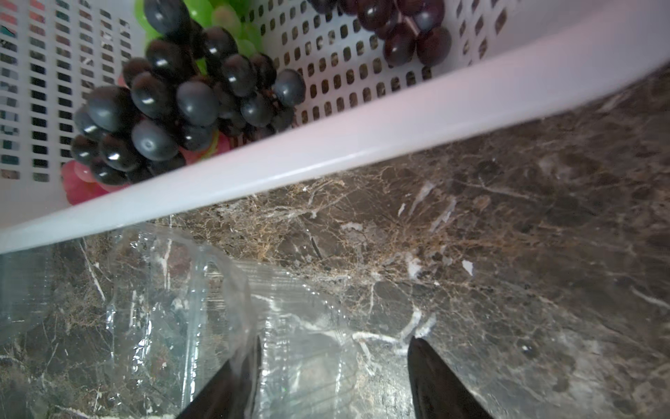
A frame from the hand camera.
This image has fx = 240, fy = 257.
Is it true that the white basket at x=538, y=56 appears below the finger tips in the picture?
no
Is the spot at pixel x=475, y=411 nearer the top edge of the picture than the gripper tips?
no
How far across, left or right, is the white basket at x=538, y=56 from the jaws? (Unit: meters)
right 0.038 meters
